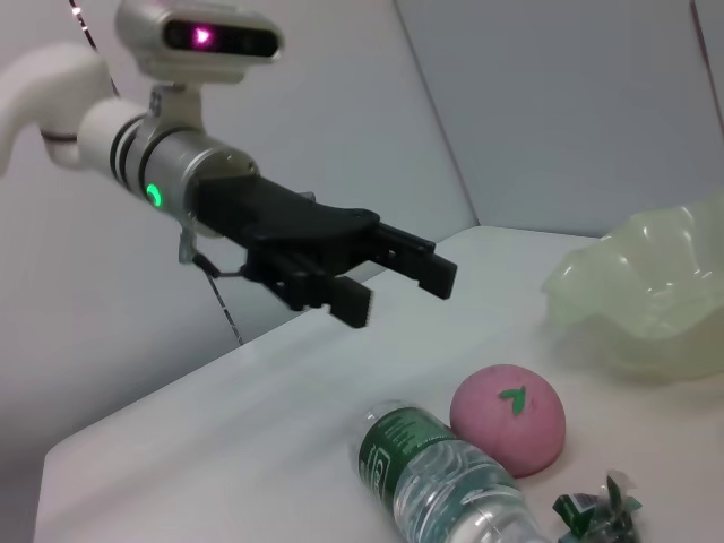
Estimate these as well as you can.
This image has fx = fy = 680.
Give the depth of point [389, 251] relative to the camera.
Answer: 402 millimeters
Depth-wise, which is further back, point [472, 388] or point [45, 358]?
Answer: point [45, 358]
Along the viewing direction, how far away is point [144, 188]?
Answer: 417 millimeters
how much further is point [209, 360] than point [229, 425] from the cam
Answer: 241 millimeters
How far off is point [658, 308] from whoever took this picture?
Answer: 536 millimeters
